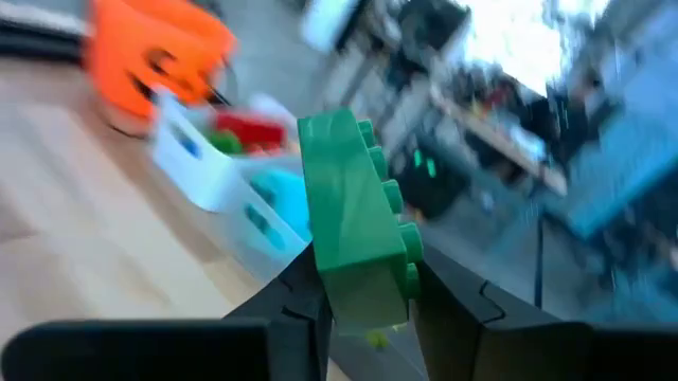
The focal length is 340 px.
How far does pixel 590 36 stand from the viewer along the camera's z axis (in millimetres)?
2832

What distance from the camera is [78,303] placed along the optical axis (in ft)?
0.805

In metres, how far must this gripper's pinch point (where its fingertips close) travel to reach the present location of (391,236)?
0.032

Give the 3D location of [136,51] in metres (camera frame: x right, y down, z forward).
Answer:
(-0.237, -0.164, 0.398)

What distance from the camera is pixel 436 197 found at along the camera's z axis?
111.73 inches

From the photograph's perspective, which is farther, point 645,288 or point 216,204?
point 645,288

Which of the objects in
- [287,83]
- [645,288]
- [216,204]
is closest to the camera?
[216,204]

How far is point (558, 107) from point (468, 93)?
75.0 cm

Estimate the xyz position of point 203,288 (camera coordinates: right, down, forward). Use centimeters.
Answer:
(-12.2, 8.7, 30.9)

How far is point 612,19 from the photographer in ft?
9.046

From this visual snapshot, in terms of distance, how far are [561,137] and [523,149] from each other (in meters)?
0.616

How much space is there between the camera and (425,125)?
10.242ft

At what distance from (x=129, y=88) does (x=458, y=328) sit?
1.589 ft

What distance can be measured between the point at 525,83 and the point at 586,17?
64.0 centimetres

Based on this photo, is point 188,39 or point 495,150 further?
point 495,150

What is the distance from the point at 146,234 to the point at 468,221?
10.776 ft

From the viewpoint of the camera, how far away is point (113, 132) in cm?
41.3

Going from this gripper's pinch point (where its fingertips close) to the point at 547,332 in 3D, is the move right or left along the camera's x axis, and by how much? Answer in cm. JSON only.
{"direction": "right", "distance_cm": 1.6}

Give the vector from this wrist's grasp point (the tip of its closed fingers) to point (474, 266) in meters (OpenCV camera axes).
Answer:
(1.041, 0.565, 2.576)

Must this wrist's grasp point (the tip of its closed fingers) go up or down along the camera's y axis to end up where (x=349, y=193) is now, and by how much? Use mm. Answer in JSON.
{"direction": "up", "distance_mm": 18}

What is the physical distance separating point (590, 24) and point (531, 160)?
4.287 feet

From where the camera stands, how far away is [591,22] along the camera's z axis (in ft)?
9.217

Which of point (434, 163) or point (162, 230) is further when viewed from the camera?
point (434, 163)

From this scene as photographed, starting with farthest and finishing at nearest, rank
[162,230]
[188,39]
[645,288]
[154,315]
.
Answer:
[645,288] → [188,39] → [162,230] → [154,315]

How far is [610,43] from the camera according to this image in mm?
2803

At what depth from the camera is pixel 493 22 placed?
9.794 feet

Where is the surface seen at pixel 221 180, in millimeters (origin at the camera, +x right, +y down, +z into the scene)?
(-123, -12, 360)
